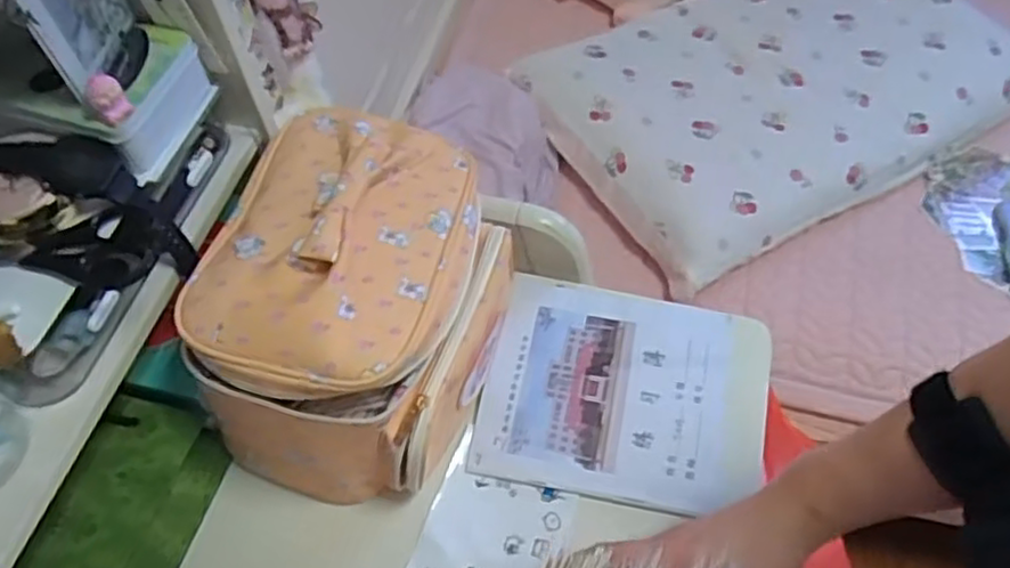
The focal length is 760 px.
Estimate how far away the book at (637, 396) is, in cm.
61.3
